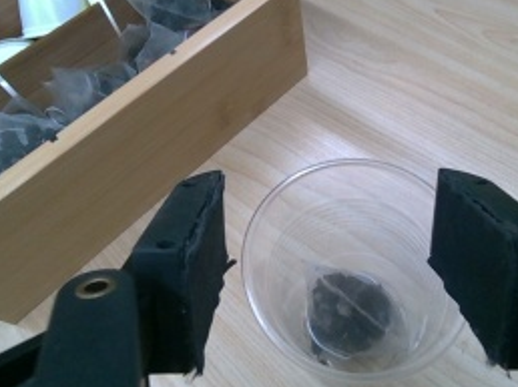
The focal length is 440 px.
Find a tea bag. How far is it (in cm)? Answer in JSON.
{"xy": [350, 311], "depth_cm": 20.4}
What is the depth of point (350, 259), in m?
0.229
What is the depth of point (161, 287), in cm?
7.1
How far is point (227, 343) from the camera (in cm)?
21.3
